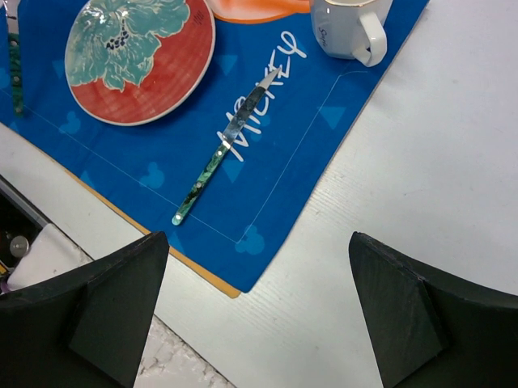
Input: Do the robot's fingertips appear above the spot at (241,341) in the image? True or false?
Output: True
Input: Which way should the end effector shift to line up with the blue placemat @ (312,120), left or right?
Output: Right
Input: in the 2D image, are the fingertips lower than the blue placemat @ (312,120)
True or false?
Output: True
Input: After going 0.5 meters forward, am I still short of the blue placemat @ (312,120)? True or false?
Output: False
